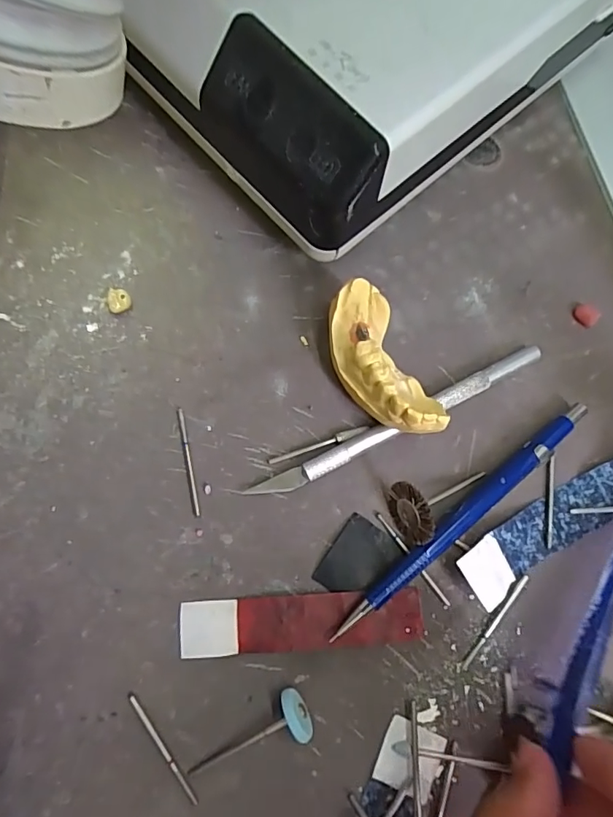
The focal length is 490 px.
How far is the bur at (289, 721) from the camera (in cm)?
18.2
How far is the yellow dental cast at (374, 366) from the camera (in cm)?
19.8
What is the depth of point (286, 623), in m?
0.19
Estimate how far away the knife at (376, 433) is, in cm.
20.7
